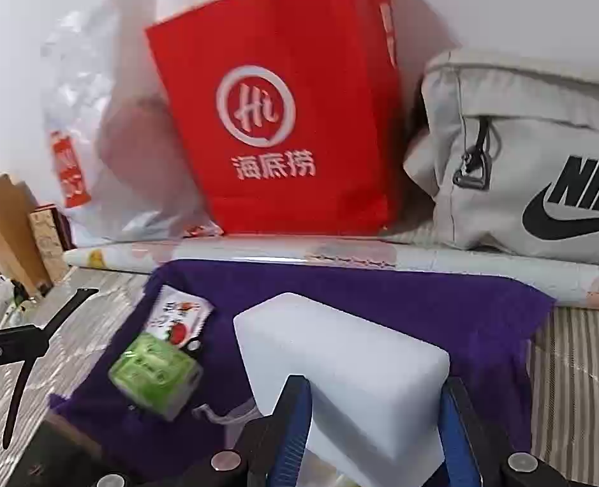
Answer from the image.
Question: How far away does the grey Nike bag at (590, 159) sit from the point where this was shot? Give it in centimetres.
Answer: Estimated at 23.9 centimetres.

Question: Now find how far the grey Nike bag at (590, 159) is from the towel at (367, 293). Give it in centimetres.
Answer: Close to 21.4 centimetres.

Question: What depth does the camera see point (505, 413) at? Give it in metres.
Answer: Maybe 0.191 metres.

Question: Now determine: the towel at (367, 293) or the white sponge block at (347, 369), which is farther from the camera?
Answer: The towel is further away.

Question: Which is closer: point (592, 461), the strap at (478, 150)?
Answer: Point (592, 461) is the nearer one.

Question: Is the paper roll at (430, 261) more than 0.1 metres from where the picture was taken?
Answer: yes

